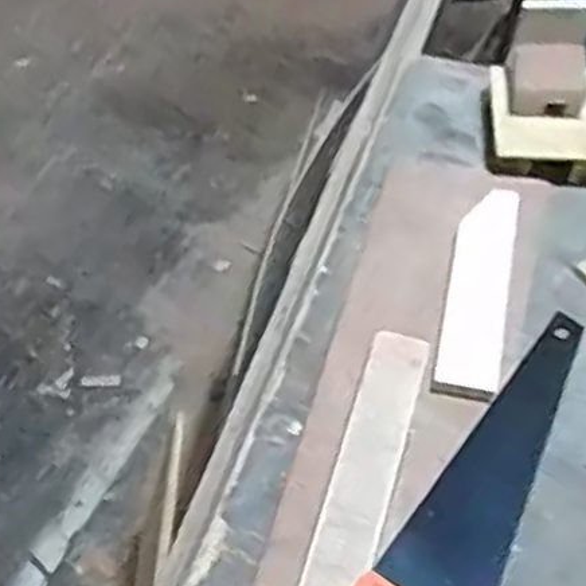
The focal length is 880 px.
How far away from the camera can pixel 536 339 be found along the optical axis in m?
0.961

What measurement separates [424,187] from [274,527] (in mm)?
470

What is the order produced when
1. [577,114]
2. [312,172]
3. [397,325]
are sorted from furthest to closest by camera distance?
[312,172] > [577,114] > [397,325]

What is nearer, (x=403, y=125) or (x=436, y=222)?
(x=436, y=222)

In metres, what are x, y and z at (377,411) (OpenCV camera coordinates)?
(0.078, 0.115, 0.861)

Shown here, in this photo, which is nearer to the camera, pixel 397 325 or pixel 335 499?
pixel 335 499

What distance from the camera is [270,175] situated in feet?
8.109

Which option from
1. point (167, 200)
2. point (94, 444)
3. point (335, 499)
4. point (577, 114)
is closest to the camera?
point (335, 499)

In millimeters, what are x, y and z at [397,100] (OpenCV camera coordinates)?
(124, -241, 1228)

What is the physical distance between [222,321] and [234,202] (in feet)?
1.379

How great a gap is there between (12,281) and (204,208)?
53.8 centimetres

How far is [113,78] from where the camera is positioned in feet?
9.061

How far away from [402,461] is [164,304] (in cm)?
135.8

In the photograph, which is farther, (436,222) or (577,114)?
(577,114)

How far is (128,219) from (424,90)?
1208mm

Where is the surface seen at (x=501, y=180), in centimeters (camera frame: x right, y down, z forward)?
(22.9, -12.1, 109.5)

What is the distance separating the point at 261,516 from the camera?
802 mm

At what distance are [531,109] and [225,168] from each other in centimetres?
141.5

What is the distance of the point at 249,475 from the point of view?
0.828 m

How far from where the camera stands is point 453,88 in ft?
4.217

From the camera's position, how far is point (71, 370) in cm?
194.6

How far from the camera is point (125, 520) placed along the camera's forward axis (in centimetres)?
169.9

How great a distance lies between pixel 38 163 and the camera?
2.417 meters
